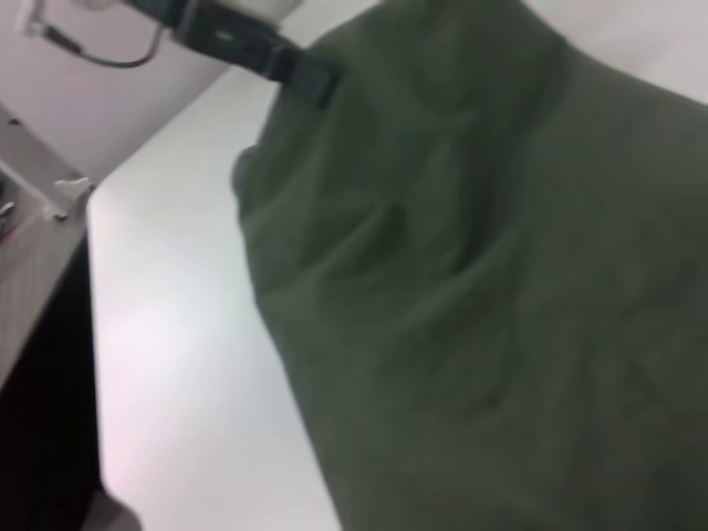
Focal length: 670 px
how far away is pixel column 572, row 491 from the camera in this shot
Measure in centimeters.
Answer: 20.9cm
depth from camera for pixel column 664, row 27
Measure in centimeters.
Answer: 33.6cm
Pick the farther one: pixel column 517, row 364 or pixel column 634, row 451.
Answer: pixel column 517, row 364
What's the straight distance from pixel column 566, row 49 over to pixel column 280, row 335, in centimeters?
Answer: 21.2cm
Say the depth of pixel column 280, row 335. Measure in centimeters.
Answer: 33.4cm
